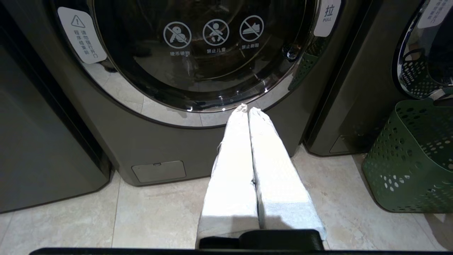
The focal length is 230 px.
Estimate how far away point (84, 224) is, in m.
0.750
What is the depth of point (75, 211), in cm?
77.6
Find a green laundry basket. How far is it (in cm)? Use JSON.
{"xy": [408, 164], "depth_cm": 62.2}
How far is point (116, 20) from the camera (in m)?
0.400
